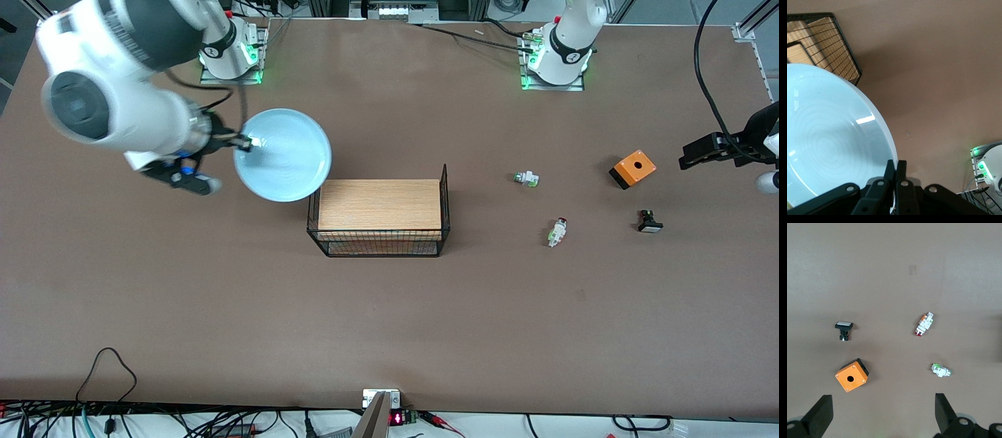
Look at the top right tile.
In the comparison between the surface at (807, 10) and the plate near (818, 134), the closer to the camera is the plate near (818, 134).
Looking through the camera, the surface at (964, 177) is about 71 centimetres away.
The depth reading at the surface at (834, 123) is 18 centimetres.
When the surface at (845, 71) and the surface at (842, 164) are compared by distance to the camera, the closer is the surface at (842, 164).
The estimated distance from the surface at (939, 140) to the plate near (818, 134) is 48 centimetres.
